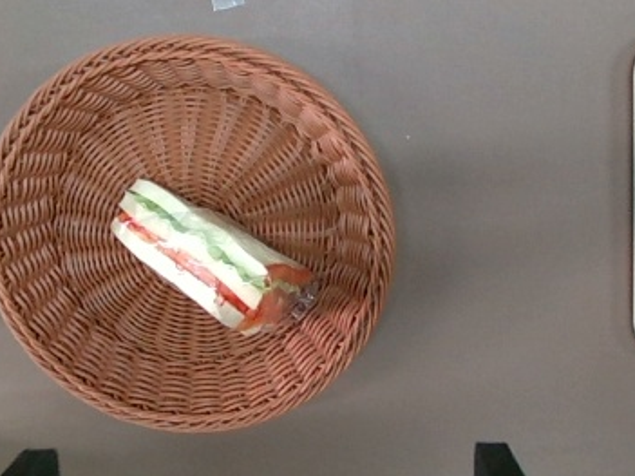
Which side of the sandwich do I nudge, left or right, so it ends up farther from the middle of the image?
Right.
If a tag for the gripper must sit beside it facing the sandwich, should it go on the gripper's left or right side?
Left.
